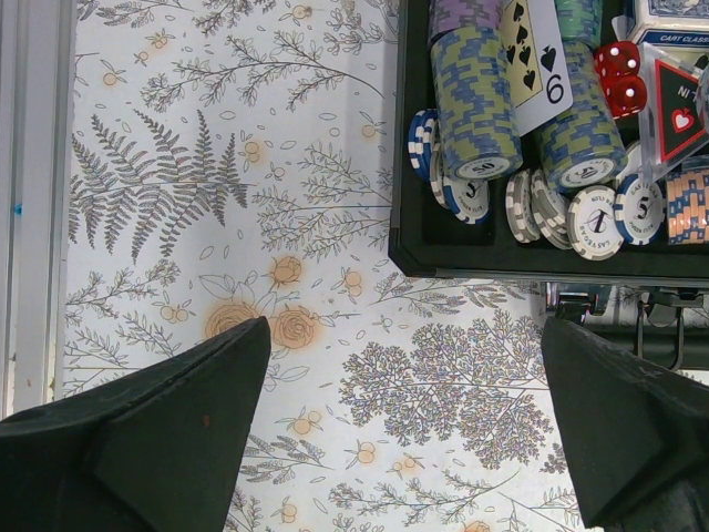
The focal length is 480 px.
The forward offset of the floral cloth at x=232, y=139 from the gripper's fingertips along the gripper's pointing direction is one hundred eighty-seven millimetres.
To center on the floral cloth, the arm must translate left.
